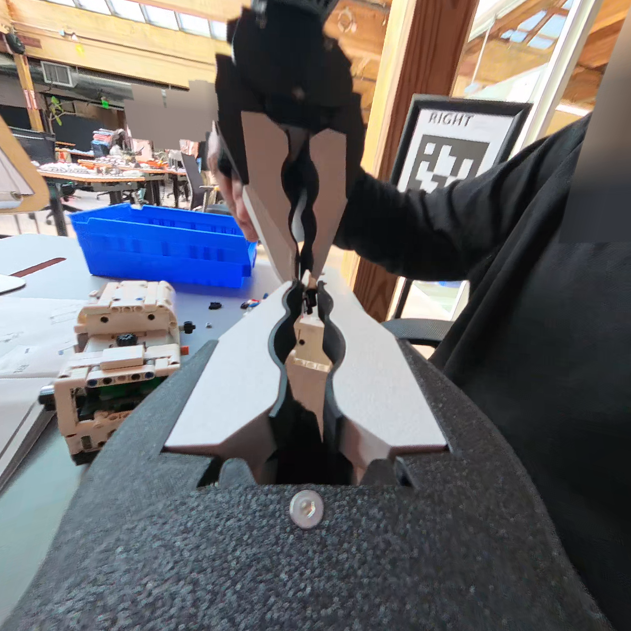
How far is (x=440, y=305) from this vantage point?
2785mm

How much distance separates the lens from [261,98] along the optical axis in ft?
0.512

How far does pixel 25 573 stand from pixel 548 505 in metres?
0.365

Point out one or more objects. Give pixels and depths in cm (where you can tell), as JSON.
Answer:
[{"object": "white beam", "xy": [308, 281]}, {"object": "partly built white model", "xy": [119, 360], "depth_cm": 18.7}, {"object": "blue bin", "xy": [159, 245], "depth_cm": 47.9}]

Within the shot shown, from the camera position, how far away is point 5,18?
4.732 metres

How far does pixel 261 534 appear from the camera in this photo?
1.83 inches

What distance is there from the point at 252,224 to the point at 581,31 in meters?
2.690

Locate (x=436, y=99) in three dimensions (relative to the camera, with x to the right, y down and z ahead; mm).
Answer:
(267, -478, 622)

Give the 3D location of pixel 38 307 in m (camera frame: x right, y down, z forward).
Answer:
(-0.372, -0.011, 0.370)

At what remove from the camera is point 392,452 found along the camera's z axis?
0.063m

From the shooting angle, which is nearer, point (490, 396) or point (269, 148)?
point (269, 148)

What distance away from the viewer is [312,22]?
165mm

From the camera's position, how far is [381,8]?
12.773ft

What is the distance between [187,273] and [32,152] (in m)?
4.012

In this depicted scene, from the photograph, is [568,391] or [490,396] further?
[490,396]

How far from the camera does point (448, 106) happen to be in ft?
2.010

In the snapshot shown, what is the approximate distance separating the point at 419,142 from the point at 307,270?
27.12 inches

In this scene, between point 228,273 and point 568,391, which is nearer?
point 568,391
